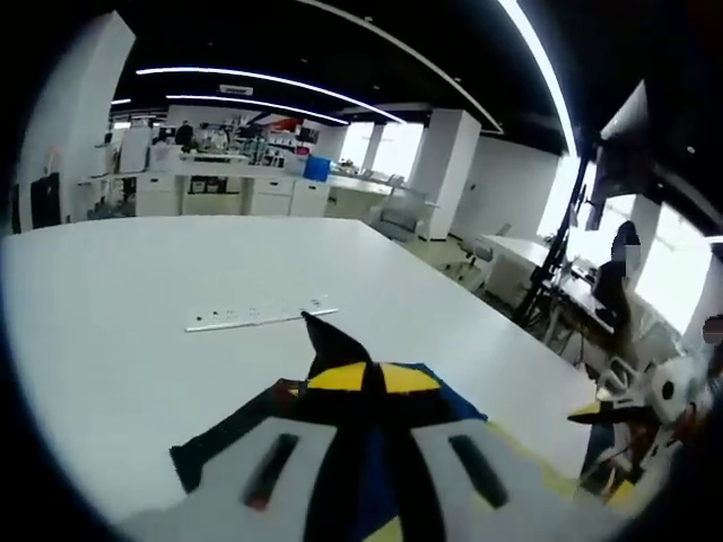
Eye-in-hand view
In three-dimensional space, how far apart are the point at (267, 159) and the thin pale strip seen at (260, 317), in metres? 5.571 metres.
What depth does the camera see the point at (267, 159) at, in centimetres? 478.9 centimetres.
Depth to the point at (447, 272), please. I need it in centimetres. 307.3 centimetres.
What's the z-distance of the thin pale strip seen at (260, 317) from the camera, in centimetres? 37.7 centimetres.
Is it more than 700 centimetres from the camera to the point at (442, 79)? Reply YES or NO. NO.
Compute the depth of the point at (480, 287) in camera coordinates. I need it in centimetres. 280.6 centimetres.
